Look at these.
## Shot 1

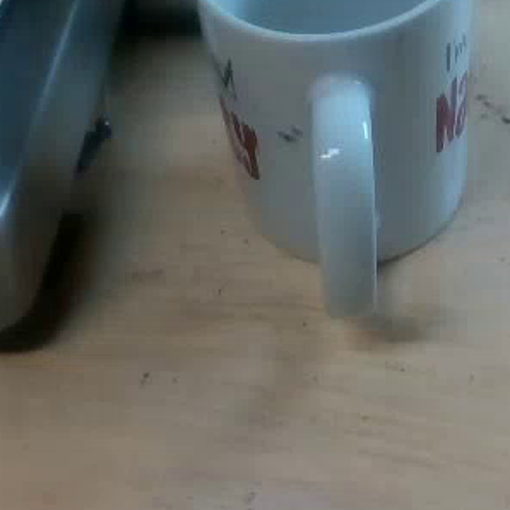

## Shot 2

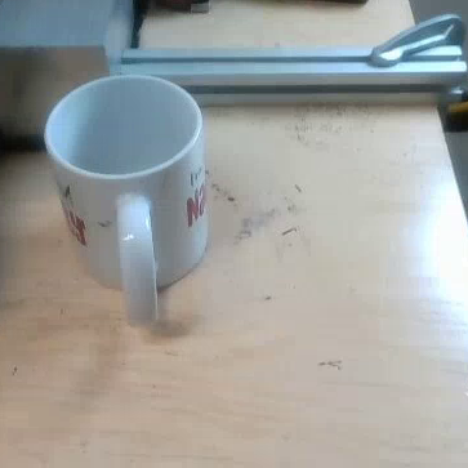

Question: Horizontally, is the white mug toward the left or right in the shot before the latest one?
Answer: right

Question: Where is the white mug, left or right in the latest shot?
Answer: left

